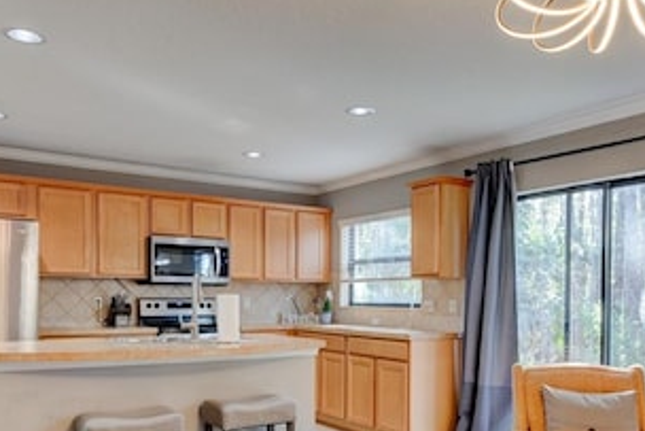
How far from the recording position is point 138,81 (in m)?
4.10

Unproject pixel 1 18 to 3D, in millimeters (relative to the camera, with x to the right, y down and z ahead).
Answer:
(-1500, -901, 3256)

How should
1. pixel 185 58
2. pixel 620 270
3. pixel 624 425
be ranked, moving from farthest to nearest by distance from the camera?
1. pixel 620 270
2. pixel 185 58
3. pixel 624 425

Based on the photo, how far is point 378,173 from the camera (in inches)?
262

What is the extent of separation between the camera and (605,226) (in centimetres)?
453

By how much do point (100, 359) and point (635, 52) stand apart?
3277mm

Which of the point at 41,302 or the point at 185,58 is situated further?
the point at 41,302

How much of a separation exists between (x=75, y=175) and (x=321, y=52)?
3.59 metres

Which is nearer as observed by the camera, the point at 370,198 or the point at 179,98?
the point at 179,98

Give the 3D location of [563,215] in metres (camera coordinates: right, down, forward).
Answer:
(1.88, 0.01, 4.89)

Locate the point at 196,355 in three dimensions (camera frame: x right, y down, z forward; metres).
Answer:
(-0.72, 0.81, 3.62)

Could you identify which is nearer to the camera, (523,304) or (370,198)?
(523,304)

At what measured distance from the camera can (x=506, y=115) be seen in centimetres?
469

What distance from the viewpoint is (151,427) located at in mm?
3318

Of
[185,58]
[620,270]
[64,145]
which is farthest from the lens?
[64,145]

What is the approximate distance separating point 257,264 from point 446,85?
338cm

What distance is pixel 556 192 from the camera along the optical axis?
16.1 ft

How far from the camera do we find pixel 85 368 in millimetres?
3536

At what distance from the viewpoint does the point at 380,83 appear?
13.3 feet

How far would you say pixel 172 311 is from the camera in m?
6.40

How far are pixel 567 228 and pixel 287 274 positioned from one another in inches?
125

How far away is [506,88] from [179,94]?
2.09 m

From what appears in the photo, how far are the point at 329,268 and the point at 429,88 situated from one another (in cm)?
351
